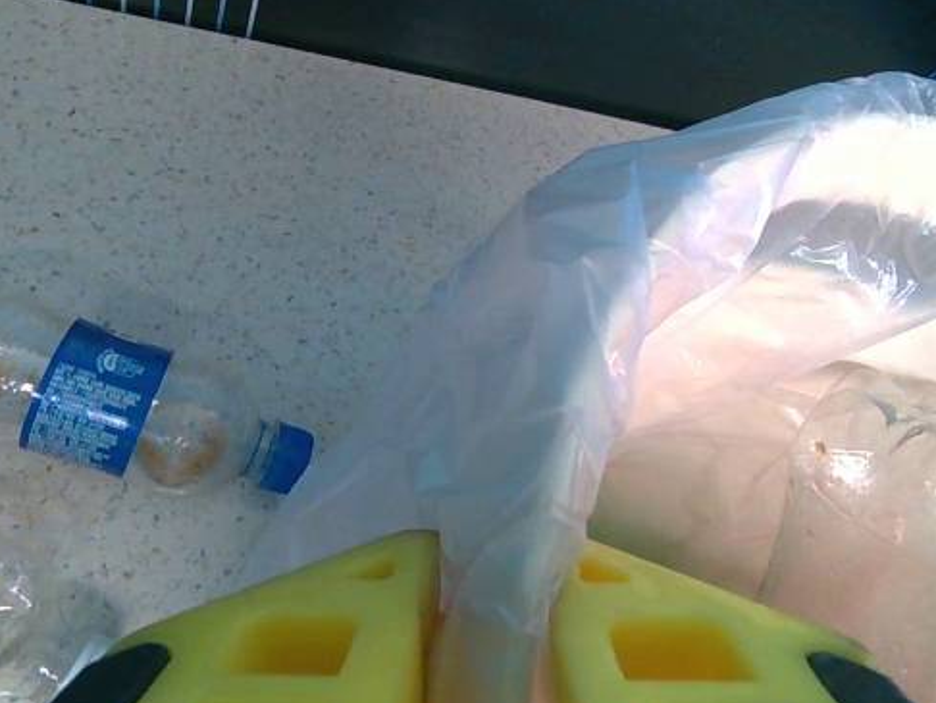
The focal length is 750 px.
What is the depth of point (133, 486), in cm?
33.5
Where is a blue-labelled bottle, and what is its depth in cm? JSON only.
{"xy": [101, 399], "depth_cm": 29.3}
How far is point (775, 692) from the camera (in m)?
0.057
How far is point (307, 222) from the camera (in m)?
0.431
